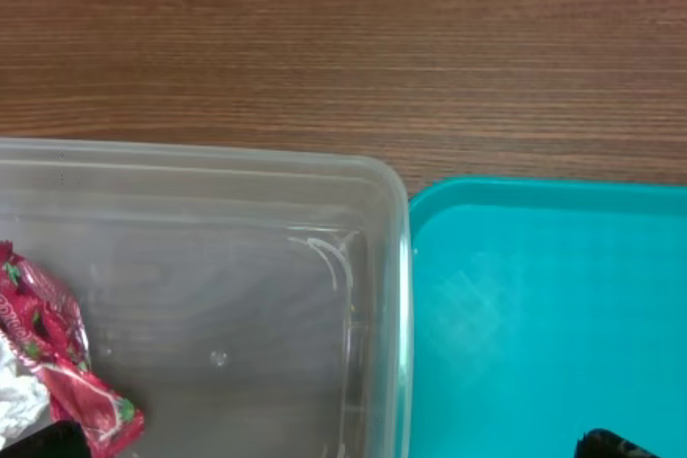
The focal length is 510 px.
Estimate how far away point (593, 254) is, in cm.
30.4
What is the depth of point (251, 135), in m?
0.325
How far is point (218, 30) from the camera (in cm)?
33.5
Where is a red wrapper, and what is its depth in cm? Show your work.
Pixel: (30, 301)
Endpoints: (22, 361), (82, 323)
Size in pixels = sqrt((82 - 22)**2 + (361 - 323)**2) = 71 px
True size ~ 4.1 cm
Distance from the camera = focal length * true size / size in pixels = 510 * 4.1 / 71 = 29.5 cm
